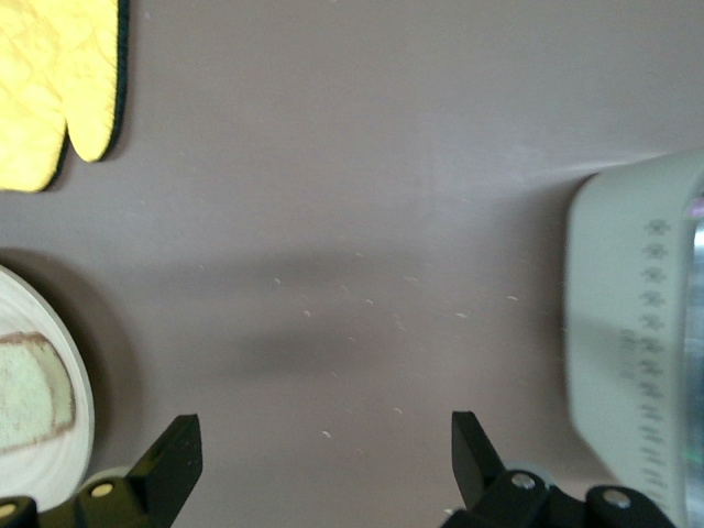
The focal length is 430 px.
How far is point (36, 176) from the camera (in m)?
0.41
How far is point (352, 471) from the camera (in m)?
0.41
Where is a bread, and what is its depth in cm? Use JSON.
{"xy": [37, 406], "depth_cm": 39.0}
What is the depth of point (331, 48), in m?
0.38
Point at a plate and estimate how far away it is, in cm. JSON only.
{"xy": [45, 472], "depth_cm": 42.1}
